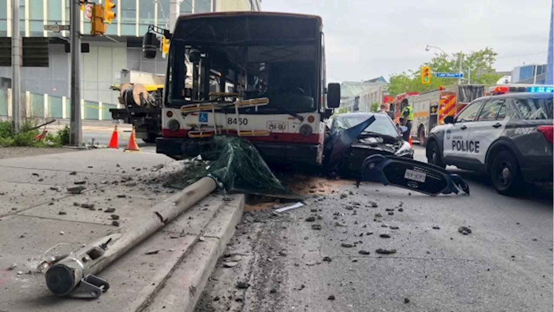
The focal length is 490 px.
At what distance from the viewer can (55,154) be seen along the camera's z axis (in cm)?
1133

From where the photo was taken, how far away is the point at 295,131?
25.5 feet

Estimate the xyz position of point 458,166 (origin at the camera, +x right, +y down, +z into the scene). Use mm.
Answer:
(3986, 223, 10648)

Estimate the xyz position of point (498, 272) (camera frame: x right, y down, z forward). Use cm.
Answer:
(204, 107, 448)

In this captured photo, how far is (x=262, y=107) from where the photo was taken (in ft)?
25.8

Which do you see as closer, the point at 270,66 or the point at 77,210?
the point at 77,210

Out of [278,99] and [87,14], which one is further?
[87,14]

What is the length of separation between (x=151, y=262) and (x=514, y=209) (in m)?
5.96

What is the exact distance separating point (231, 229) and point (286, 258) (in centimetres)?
102

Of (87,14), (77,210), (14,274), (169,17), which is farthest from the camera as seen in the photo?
(169,17)

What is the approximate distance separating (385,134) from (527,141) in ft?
10.9

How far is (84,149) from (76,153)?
1.42 m

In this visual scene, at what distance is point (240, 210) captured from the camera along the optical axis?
6.49m

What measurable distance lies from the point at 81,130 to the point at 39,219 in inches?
369

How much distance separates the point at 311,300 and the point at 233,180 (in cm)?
378

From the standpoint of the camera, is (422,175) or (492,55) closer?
(422,175)

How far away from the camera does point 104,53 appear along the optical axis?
138 feet

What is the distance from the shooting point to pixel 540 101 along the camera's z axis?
331 inches

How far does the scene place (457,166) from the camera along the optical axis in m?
10.8

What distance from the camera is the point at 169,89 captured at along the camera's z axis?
26.6ft

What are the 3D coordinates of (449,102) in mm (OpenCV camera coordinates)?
(8139, -2522, 22891)

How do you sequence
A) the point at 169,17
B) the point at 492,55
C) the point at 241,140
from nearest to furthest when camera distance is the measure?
1. the point at 241,140
2. the point at 169,17
3. the point at 492,55

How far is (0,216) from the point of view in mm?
4926
